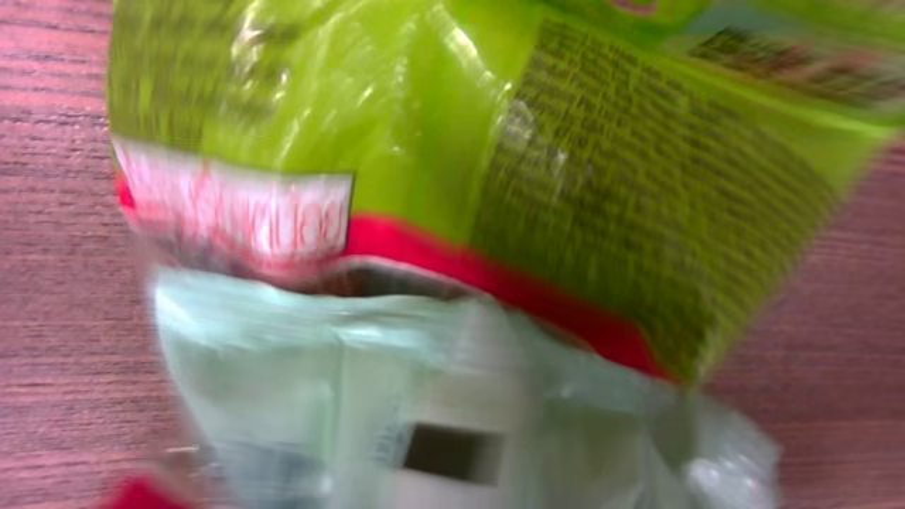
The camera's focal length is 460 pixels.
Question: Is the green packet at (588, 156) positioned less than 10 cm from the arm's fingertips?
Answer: Yes

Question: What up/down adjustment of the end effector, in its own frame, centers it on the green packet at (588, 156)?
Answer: Up 4.5 cm

